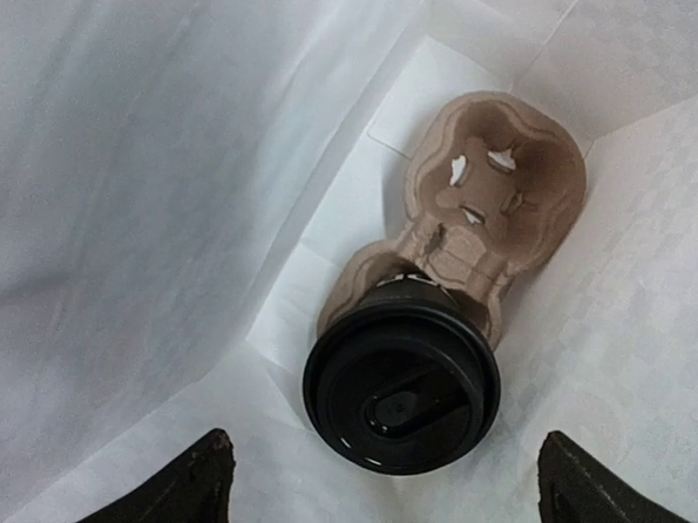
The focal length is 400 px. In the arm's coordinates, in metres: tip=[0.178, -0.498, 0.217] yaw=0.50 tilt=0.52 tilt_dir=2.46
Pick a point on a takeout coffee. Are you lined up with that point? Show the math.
Takeout coffee: at (401, 388)
Where the gripper would land: (423, 380)
Gap right in the image ≈ -0.010 m
Gap up in the image ≈ -0.005 m
Image right, in the arm's axes = (cos(yaw), sin(yaw)) = (cos(0.50), sin(0.50)) = (0.878, 0.479)
Image up, in the arm's axes = (-sin(yaw), cos(yaw)) = (-0.479, 0.878)
Move = gap right × image right + gap up × image up = -0.010 × (0.878, 0.479) + (-0.005) × (-0.479, 0.878) = (-0.006, -0.009) m
Goal = tip + move = (0.178, -0.498) + (-0.006, -0.009) = (0.172, -0.507) m
Distance to move = √((-0.006)² + (-0.009)²) = 0.011 m
Lined up (within 0.02 m)? 0.011 < 0.02, so yes
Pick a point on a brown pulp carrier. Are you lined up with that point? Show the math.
Brown pulp carrier: at (501, 195)
Where the gripper would land: (423, 380)
Gap right in the image ≈ 0.042 m
Gap up in the image ≈ 0.102 m
Image right, in the arm's axes = (cos(yaw), sin(yaw)) = (cos(0.50), sin(0.50)) = (0.878, 0.479)
Image up, in the arm's axes = (-sin(yaw), cos(yaw)) = (-0.479, 0.878)
Move = gap right × image right + gap up × image up = 0.042 × (0.878, 0.479) + 0.102 × (-0.479, 0.878) = (-0.012, 0.110) m
Goal = tip + move = (0.178, -0.498) + (-0.012, 0.110) = (0.166, -0.388) m
Distance to move = √((-0.012)² + 0.110²) = 0.111 m
Lined up (within 0.02 m)? 0.111 ≥ 0.02, so no
